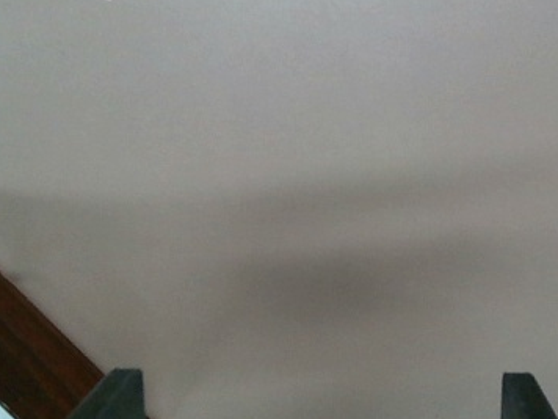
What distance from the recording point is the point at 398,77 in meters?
0.549

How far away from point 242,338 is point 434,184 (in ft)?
0.831

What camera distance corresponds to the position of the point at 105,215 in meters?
0.625

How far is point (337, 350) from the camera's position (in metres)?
0.641

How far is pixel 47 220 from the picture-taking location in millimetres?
634

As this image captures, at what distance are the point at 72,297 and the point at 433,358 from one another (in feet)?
1.223

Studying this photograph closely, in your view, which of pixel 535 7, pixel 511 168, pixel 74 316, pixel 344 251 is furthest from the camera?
pixel 74 316

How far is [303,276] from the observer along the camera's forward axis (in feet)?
2.037

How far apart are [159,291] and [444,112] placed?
13.20 inches

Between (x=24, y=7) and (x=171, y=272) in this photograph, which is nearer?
(x=24, y=7)

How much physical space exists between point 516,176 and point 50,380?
1.556 ft

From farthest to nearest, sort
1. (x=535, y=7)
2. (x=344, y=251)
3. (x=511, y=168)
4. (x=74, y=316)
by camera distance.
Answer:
(x=74, y=316) > (x=344, y=251) > (x=511, y=168) > (x=535, y=7)

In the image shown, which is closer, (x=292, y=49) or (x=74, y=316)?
(x=292, y=49)

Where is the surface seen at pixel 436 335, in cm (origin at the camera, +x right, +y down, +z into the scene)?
(16.3, 12.9, 62.3)

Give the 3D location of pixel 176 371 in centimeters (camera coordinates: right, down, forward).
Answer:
(-10.3, 16.6, 66.9)

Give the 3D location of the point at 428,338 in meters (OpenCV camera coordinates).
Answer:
(0.155, 0.132, 0.625)

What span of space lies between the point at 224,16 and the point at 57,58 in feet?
0.530

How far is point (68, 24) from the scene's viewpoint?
57.3 cm

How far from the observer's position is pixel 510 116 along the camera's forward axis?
0.547 metres

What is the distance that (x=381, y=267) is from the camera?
60.8cm

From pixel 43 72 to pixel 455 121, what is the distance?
388 mm

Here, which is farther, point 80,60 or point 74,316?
point 74,316

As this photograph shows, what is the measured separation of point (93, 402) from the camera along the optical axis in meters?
0.135
